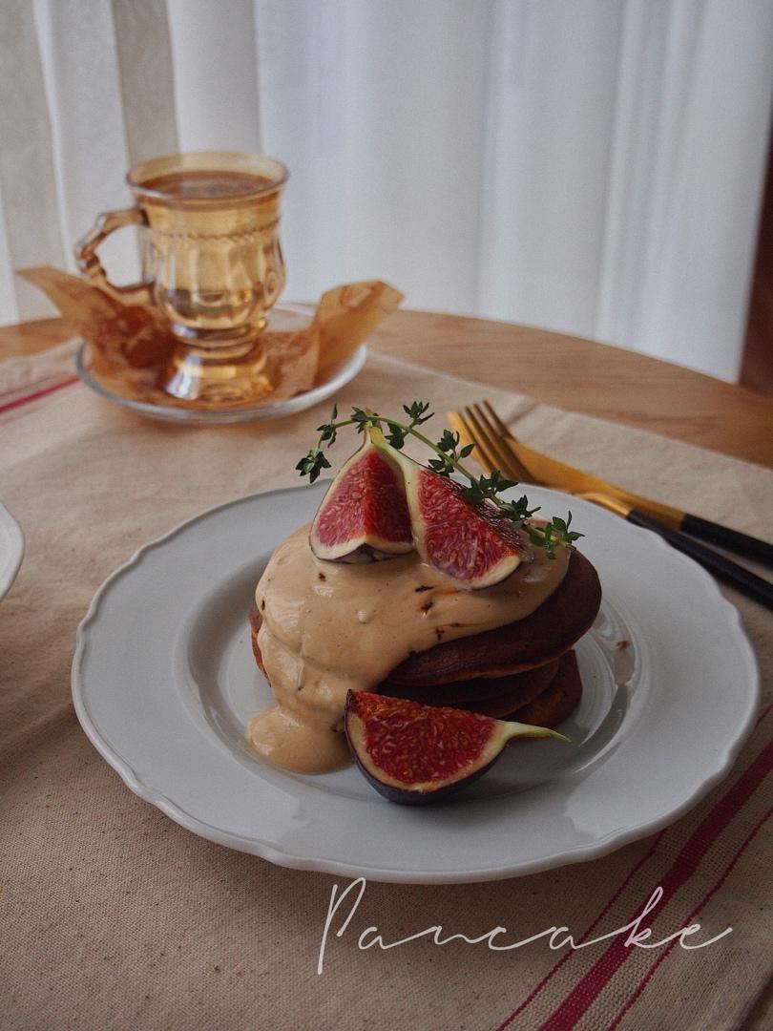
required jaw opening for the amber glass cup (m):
0.095
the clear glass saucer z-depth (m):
0.794
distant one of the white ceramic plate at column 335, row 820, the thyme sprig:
thyme sprig
